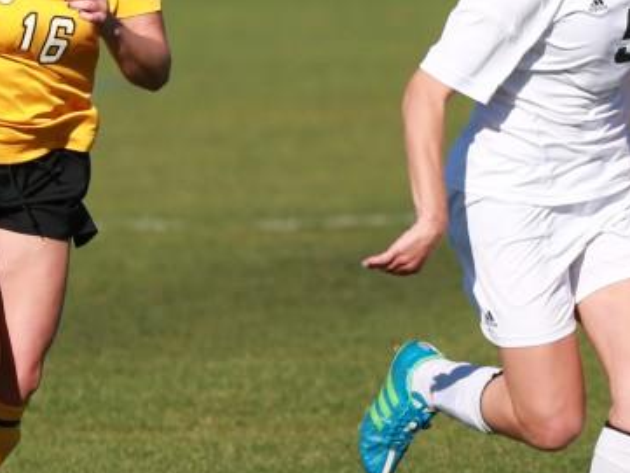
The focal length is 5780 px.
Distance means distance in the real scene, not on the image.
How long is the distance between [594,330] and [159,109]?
2758 centimetres

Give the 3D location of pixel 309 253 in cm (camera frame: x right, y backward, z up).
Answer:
(-2, -2750, -8)

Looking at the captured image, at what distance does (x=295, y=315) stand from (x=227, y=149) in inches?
492

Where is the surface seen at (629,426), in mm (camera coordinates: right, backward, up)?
(706, -12992, -427)

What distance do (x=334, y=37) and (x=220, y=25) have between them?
2506mm

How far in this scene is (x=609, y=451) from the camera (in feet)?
42.6

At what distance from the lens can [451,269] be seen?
26.7 meters

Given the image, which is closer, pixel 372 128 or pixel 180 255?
pixel 180 255

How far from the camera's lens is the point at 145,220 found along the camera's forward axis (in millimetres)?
30097

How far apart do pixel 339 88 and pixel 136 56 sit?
28236mm

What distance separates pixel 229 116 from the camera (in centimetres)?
3978

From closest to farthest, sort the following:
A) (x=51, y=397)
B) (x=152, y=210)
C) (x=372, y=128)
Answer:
(x=51, y=397) → (x=152, y=210) → (x=372, y=128)

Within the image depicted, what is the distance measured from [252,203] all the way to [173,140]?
20.2ft

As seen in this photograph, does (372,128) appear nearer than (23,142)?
No

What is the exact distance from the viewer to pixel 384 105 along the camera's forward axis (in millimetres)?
40619

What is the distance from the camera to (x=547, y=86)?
13403mm

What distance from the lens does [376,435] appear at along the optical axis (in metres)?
15.2

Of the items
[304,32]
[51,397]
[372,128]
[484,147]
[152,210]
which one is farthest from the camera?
[304,32]

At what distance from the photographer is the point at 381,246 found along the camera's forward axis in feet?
92.0

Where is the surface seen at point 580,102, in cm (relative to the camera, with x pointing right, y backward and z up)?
(62, -1344, 31)

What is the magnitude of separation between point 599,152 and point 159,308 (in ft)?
36.0

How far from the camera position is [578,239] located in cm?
1338

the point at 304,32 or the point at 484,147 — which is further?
the point at 304,32
